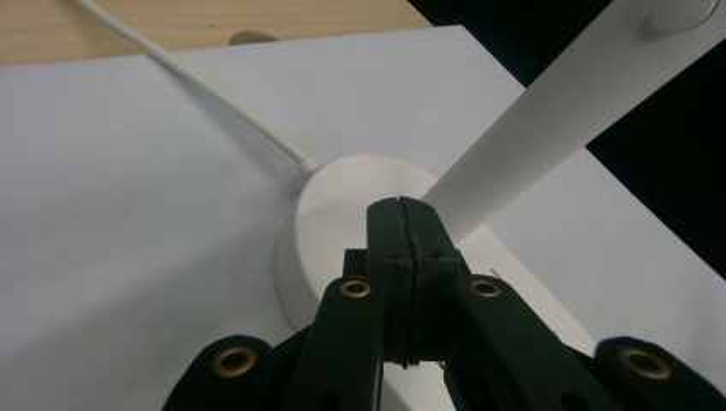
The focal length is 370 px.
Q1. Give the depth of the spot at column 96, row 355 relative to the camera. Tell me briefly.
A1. Around 11.5 cm.

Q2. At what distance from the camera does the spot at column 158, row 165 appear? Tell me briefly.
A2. 16.0 cm from the camera.

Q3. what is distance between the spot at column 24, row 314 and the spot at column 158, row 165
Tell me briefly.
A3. Approximately 7.1 cm.

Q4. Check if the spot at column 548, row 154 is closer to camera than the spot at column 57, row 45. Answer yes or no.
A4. Yes.

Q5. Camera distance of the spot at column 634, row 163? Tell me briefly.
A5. About 44.2 cm.

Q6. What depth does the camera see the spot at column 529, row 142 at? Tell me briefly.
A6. Its depth is about 10.0 cm.

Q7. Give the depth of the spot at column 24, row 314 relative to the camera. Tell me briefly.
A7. Depth: 11.3 cm.

